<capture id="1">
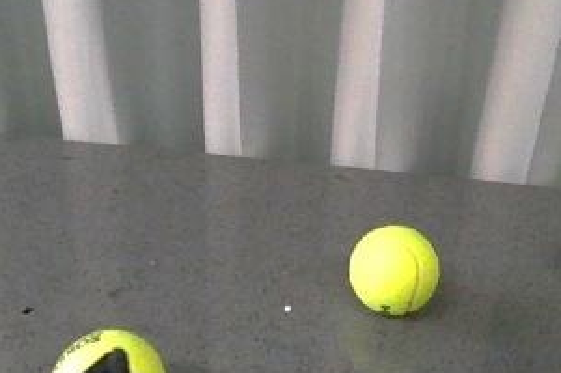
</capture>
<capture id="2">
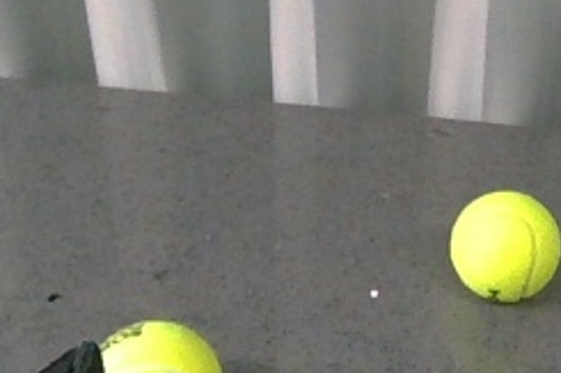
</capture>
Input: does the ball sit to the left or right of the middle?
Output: Right
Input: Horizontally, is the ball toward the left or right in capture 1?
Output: Right
